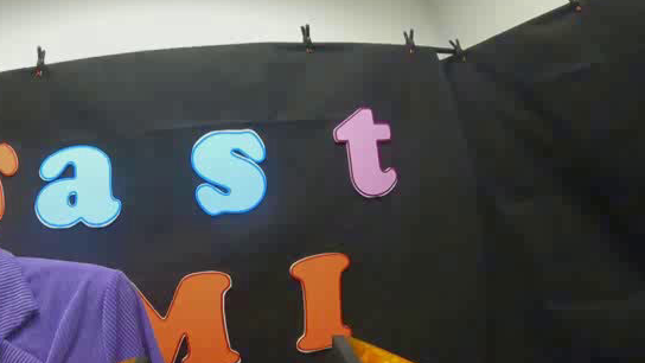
closer one? pixel column 101, row 243 / pixel column 198, row 100
=> pixel column 101, row 243
How far is pixel column 543, row 263 from where the picture was taken? Use inches. Leave out the unit.
=> 46.3
Looking at this photo, what's the depth of pixel column 293, row 151? Use inches. Leave out the unit.
=> 42.6
what's the gap in depth from pixel column 116, row 121 to pixel column 326, row 137
Use inches. Leave out the unit.
=> 8.7
